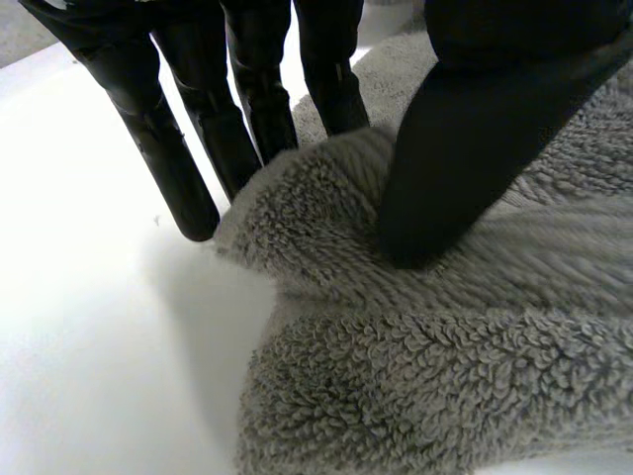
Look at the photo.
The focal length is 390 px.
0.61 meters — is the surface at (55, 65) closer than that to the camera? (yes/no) Yes.
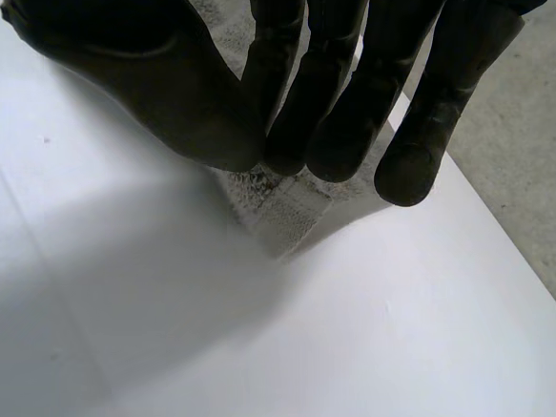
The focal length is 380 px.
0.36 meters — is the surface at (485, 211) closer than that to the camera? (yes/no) No.
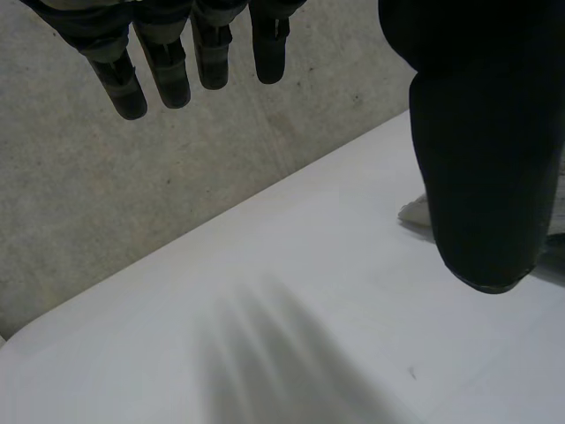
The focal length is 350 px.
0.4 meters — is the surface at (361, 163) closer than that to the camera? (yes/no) No.
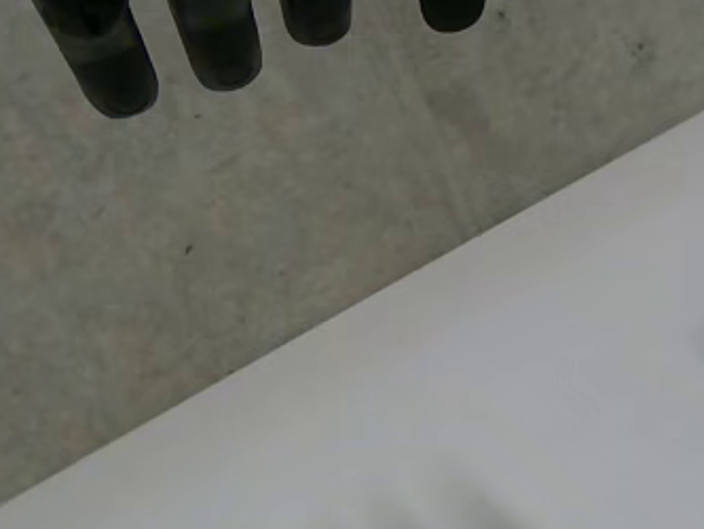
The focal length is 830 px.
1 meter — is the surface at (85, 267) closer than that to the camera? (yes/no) Yes.
